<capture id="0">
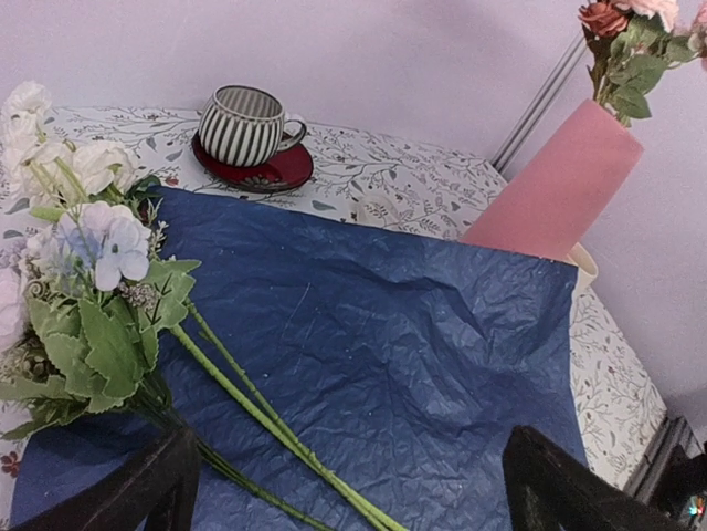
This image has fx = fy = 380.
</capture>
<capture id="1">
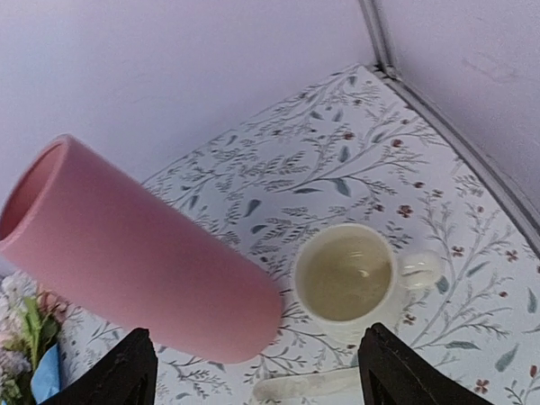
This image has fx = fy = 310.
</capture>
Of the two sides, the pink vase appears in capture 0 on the right.
